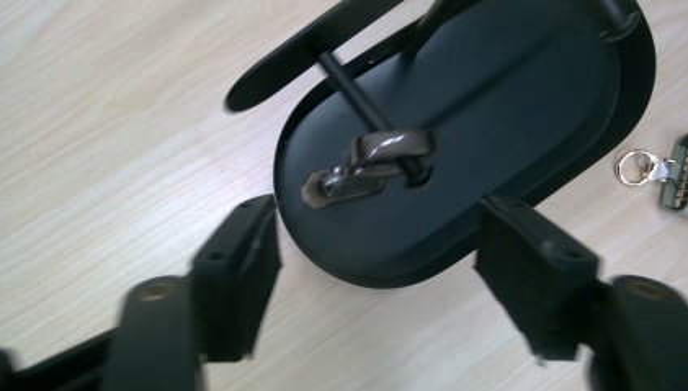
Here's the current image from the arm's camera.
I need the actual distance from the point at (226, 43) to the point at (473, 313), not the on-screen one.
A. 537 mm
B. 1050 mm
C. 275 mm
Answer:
C.
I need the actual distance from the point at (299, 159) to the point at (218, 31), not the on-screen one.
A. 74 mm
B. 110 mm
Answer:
B.
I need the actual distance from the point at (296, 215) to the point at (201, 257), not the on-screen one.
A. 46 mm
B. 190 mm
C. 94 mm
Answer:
B.
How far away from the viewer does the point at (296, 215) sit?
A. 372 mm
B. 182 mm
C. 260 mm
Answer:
C.
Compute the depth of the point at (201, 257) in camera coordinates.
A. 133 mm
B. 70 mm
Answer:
B.
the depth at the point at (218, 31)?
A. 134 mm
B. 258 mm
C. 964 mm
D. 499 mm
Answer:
B.
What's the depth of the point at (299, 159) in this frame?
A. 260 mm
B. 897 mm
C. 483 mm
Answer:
A.
